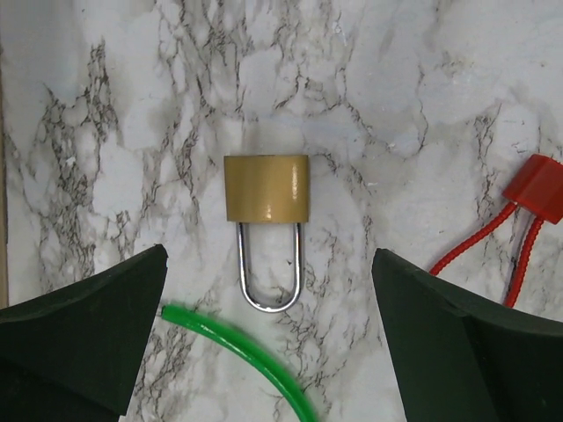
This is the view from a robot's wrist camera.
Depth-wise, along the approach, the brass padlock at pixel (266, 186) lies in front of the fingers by 8 cm.
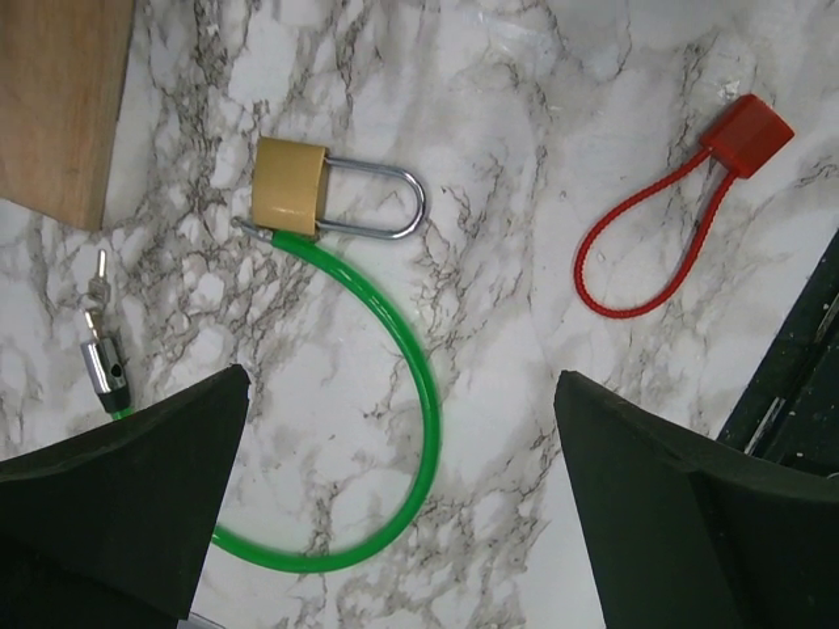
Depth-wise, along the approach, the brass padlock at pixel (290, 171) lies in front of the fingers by 20 cm.
